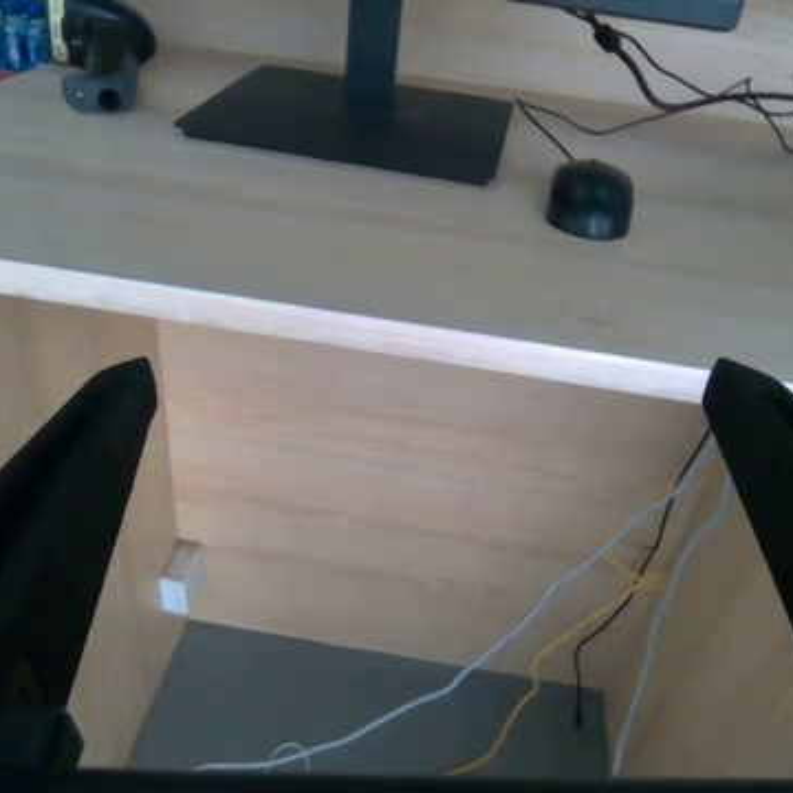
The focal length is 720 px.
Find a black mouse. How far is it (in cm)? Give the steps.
Location: (591, 188)
Edges: (552, 193), (632, 206)
Span in pixels = sqrt((632 - 552)^2 + (206 - 193)^2) = 81 px
Actual span: about 4.8 cm
Distance = focal length * actual span / span in pixels = 720 * 4.8 / 81 = 42.7 cm
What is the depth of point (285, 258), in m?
0.365
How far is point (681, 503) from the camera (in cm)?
90.5
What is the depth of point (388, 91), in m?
0.537
